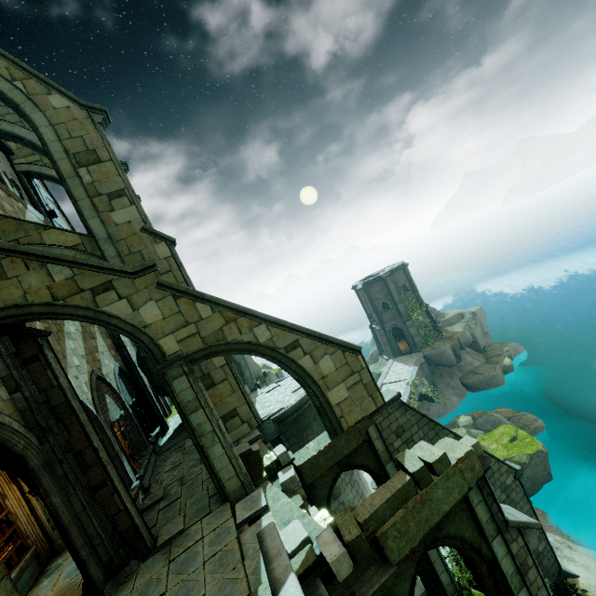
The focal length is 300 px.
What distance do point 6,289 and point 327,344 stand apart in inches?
365

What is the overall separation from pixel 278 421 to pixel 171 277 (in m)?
8.18

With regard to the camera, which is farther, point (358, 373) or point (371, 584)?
point (358, 373)

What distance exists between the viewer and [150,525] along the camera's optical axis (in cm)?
976

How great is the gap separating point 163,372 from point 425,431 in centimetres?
974

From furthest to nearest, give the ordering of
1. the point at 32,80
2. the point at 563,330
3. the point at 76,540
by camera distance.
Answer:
1. the point at 563,330
2. the point at 32,80
3. the point at 76,540

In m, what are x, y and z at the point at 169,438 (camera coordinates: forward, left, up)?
(17.98, 7.73, -8.46)

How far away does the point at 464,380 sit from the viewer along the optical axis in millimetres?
31266

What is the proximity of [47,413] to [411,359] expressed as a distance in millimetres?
31797

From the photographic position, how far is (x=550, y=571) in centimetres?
1278

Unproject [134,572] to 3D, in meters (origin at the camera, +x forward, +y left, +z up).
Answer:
(7.86, 4.31, -7.23)

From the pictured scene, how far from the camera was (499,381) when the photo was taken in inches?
1177

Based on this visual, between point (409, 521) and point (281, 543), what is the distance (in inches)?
117

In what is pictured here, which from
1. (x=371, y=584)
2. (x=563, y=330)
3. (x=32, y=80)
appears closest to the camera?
(x=371, y=584)

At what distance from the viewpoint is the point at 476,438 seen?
21.8 metres

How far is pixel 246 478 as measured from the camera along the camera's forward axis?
9219mm

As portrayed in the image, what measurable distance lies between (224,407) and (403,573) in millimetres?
8863

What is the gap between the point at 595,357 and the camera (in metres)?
37.2

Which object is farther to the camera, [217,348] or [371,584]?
[217,348]

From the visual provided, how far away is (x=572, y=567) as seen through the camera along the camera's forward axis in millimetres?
13672

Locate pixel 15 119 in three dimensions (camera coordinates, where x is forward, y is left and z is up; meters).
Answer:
(15.45, 14.65, 9.24)

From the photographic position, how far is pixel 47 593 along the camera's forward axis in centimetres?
887

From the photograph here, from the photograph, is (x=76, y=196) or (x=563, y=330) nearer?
(x=76, y=196)
